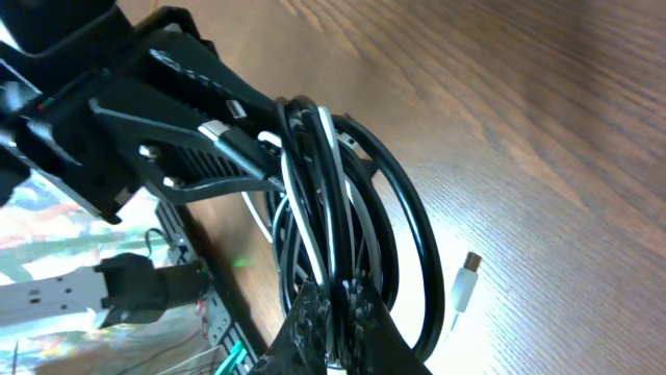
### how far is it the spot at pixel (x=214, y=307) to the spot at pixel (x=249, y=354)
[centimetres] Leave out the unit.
8.8

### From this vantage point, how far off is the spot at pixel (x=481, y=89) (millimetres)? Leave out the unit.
305

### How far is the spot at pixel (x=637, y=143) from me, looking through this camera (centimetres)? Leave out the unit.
23.7

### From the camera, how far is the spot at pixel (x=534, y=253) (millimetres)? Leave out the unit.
274

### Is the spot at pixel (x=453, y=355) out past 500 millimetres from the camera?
no

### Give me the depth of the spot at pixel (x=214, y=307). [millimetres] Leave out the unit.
502

